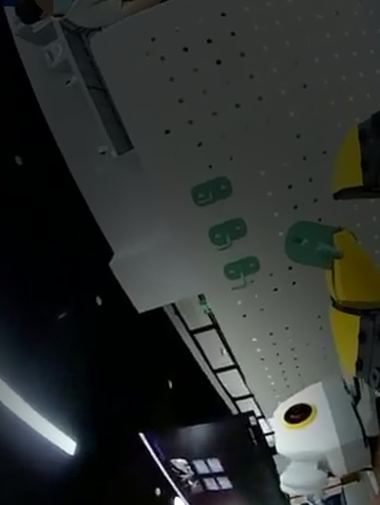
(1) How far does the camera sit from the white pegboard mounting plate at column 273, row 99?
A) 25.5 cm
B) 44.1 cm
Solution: A
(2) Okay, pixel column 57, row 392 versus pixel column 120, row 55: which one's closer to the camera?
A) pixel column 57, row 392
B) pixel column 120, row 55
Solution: B
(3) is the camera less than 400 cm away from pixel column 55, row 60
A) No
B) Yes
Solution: B
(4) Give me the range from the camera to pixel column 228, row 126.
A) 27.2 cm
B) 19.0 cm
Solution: A
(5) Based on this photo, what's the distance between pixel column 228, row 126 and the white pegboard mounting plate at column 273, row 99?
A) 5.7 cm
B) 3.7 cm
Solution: A
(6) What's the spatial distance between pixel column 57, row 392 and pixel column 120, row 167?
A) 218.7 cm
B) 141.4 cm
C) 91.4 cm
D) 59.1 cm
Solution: A
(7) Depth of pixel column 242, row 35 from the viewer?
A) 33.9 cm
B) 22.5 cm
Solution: B
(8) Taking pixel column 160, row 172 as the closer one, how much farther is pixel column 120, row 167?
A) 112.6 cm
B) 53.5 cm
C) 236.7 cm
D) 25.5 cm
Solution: C
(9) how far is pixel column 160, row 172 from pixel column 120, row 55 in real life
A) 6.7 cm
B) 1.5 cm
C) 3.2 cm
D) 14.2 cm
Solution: D
